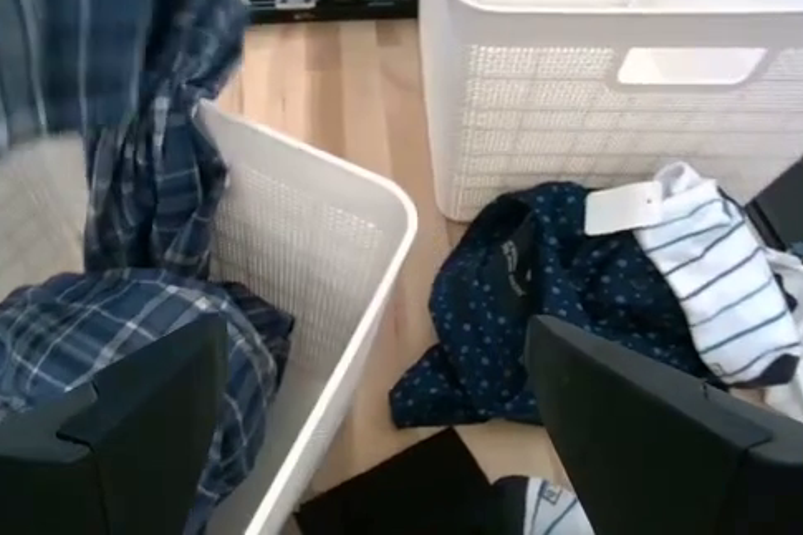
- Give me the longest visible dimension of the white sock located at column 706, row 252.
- 6.6 in.
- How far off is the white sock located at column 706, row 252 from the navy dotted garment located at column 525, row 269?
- 4.9 in.
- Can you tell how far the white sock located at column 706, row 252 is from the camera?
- 15.1 in.
